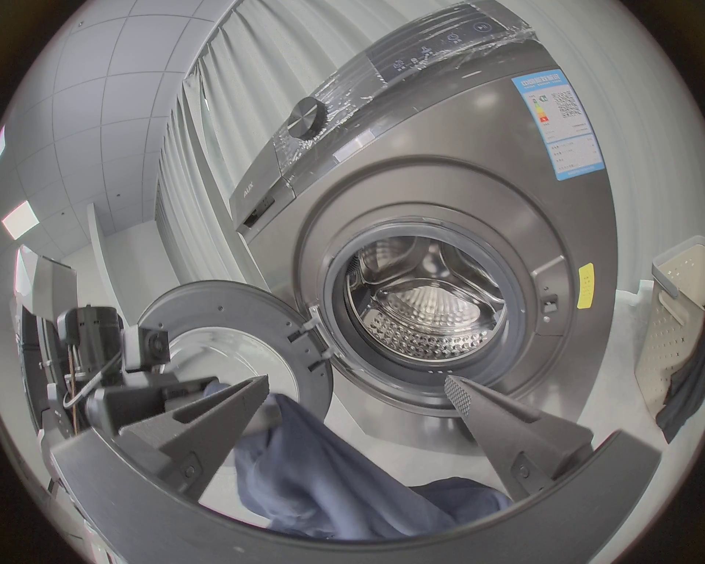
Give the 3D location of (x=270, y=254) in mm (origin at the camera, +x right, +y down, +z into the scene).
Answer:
(-169, -55, 369)

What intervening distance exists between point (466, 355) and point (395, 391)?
16.2 centimetres

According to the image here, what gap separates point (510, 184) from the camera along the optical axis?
141 millimetres

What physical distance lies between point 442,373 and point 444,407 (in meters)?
0.068

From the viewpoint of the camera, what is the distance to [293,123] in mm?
206

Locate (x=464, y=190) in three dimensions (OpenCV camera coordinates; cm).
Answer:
(11.7, -9.6, 17.1)

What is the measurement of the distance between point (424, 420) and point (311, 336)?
315mm

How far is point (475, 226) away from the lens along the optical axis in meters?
0.183

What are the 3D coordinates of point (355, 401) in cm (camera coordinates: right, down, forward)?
(0.8, 31.9, 45.5)

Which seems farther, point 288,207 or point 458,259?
point 458,259

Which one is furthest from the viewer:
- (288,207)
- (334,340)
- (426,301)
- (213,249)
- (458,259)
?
(213,249)

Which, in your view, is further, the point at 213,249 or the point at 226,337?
the point at 213,249

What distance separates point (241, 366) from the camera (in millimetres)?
314

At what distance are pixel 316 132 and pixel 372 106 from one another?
79 mm

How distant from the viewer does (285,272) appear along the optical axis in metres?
0.367

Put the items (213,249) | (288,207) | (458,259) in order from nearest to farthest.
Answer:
1. (288,207)
2. (458,259)
3. (213,249)

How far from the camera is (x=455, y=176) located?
0.168m

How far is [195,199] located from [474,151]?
2042 millimetres

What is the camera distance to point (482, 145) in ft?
0.451

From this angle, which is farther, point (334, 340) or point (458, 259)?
point (458, 259)

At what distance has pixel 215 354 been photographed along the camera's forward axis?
11.70 inches

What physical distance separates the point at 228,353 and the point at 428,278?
1.731 ft

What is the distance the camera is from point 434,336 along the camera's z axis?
49.4cm
